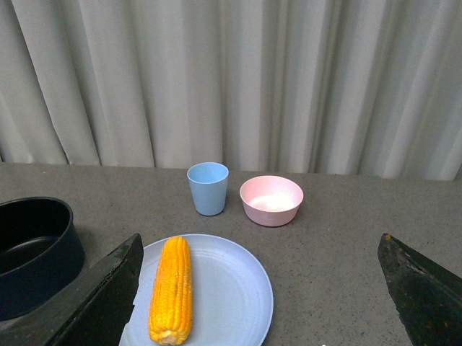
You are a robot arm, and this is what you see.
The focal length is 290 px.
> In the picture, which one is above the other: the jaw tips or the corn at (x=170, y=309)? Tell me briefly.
In the picture, the jaw tips are above the corn at (x=170, y=309).
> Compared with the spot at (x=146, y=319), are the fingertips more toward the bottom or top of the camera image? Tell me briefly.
The fingertips are closer to the top edge than the spot at (x=146, y=319).
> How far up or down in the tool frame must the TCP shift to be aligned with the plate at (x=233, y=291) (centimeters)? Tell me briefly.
The gripper should go 27 cm down.
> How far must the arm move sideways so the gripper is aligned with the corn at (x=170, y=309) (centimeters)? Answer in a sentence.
Centering the tool tip on the corn at (x=170, y=309) calls for a sideways translation of 8 cm to the left.
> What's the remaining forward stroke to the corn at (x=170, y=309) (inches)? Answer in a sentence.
Measured along the approach axis, the fingertips are short of the corn at (x=170, y=309) by 5 in.
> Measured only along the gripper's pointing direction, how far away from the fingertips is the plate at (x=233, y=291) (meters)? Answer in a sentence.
Only counting the approach direction, the plate at (x=233, y=291) is forward of the fingertip plane by 0.19 m.
